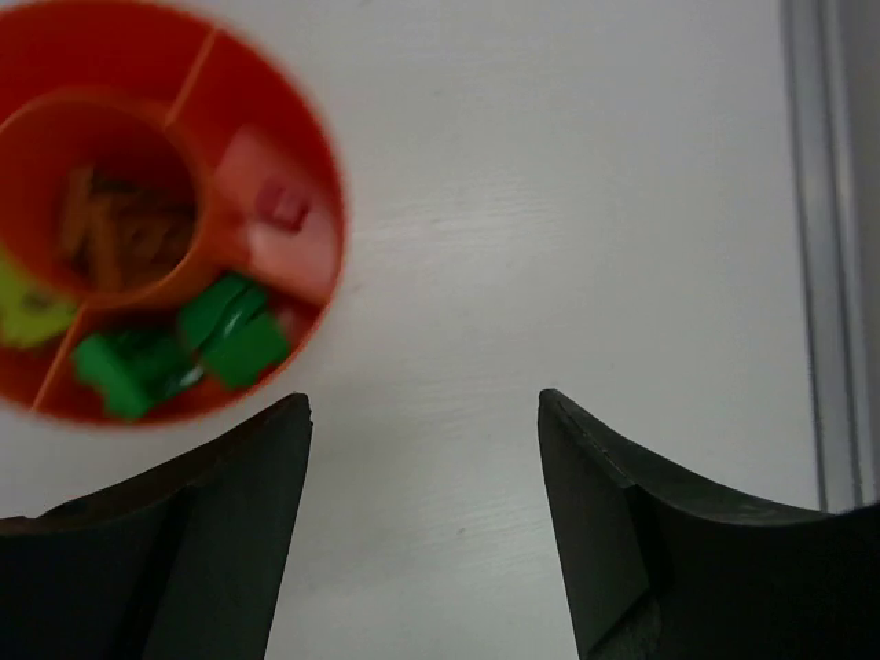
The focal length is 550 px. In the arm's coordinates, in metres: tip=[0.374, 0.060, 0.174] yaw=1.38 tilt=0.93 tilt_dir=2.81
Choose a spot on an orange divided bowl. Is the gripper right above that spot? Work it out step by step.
Orange divided bowl: at (142, 90)
Where the gripper would land: (382, 379)
Gap right in the image ≈ -0.104 m
Gap up in the image ≈ 0.124 m
Image right, in the arm's axes = (cos(yaw), sin(yaw)) = (cos(1.38), sin(1.38)) = (0.190, 0.982)
Image up, in the arm's axes = (-sin(yaw), cos(yaw)) = (-0.982, 0.190)
Move = gap right · image right + gap up · image up = -0.104 · (0.190, 0.982) + 0.124 · (-0.982, 0.190) = (-0.142, -0.079) m
Target = tip + move = (0.374, 0.060) + (-0.142, -0.079) = (0.232, -0.019) m
Length of the move = √((-0.142)² + (-0.079)²) = 0.162 m
Lined up (within 0.02 m)? 0.162 ≥ 0.02, so no
